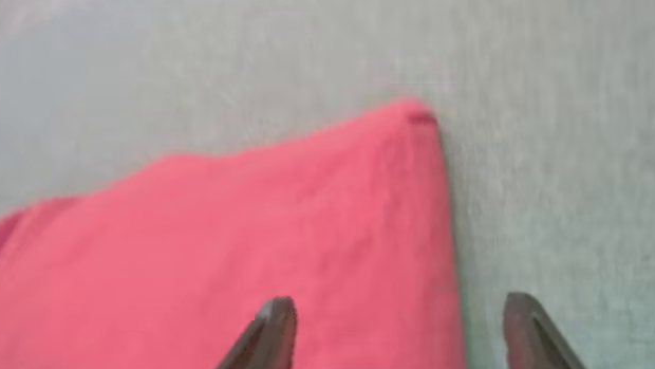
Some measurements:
(1) Can you tell how far the spot at (203, 317) is from the camera, in cm? Leave out the unit.
Solution: 14
(2) Is the spot at (289, 190) nearer to the point the photo was taken from than the spot at (134, 215)?
Solution: yes
(3) Report the depth value at the spot at (173, 269). Answer in cm. Leave out the unit.
Solution: 16
(4) Tell which is farther away: the spot at (75, 345) or the spot at (106, 116).
Solution: spot at (106, 116)
(5) i need the depth for the spot at (520, 130)
Answer in cm. Leave out the unit.
Solution: 17
